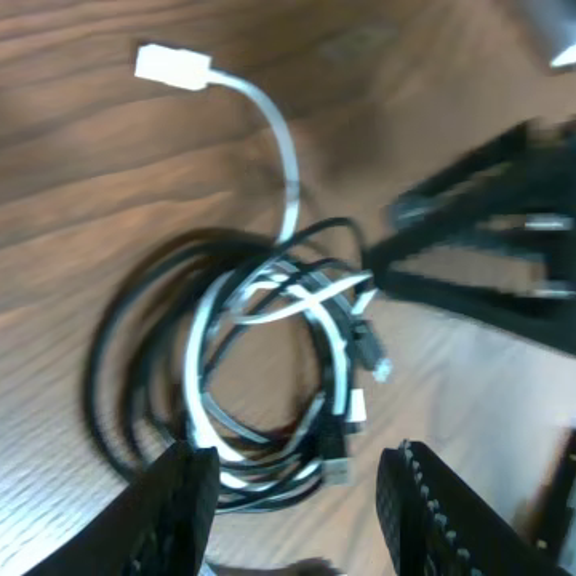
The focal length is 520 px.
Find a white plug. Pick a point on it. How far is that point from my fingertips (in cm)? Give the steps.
Where the fingertips would meet: at (294, 472), depth ≈ 9.5 cm
White plug: at (176, 66), depth ≈ 22.4 cm
Forward = object depth − fingertip depth = 22.4 − 9.5 = 12.9 cm
Right of the fingertips ≈ -5.2 cm
Down from the fingertips ≈ -13.0 cm
Total distance = √(forward² + right² + down²) = √(12.9² + (-5.2)² + (-13.0)²) = 19.0 cm
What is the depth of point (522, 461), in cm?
45.3
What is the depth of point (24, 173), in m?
0.179
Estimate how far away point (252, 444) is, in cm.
24.4
